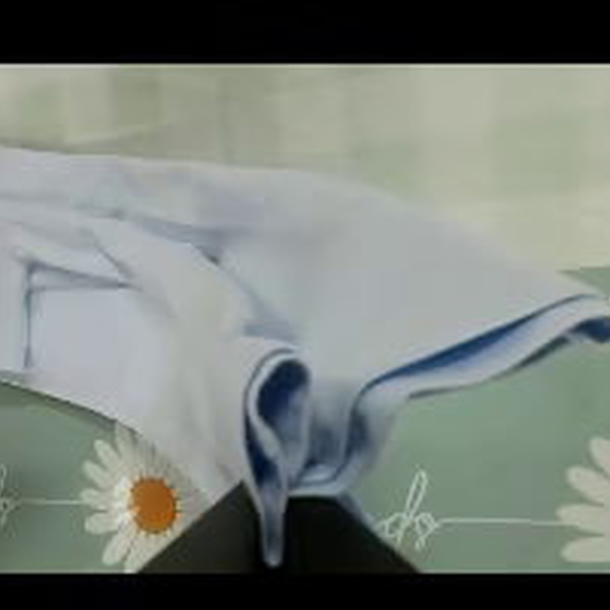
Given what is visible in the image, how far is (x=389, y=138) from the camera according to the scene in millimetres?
401

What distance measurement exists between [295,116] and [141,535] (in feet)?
0.925

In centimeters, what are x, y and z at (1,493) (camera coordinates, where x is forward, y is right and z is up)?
(47.9, -21.7, -13.4)

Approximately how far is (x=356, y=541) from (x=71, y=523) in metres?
0.377

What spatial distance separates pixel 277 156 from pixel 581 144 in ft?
0.544

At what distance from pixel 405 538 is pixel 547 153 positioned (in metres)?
0.226

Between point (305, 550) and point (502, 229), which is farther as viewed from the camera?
point (502, 229)

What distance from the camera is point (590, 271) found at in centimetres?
36.8

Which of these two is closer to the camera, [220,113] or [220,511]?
[220,511]

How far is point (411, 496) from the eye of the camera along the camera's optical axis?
401 mm

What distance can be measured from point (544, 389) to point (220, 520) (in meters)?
0.267

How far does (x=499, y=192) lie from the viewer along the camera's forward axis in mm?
382

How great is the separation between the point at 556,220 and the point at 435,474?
153 mm

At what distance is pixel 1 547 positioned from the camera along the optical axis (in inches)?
18.96

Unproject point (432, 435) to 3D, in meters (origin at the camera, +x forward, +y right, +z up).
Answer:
(0.397, 0.073, -0.075)

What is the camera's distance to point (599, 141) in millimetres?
365

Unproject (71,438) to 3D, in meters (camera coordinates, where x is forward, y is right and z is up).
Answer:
(0.458, -0.158, -0.090)

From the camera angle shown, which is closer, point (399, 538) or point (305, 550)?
point (305, 550)

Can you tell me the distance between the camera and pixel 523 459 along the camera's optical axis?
37.9 cm

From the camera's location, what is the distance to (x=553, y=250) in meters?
0.374

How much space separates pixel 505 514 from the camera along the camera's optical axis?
1.255ft
